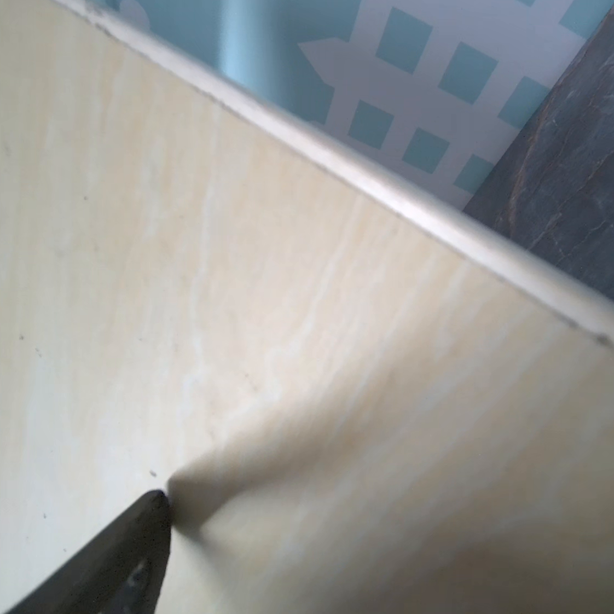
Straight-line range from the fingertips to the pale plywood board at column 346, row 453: 3.8 centimetres.
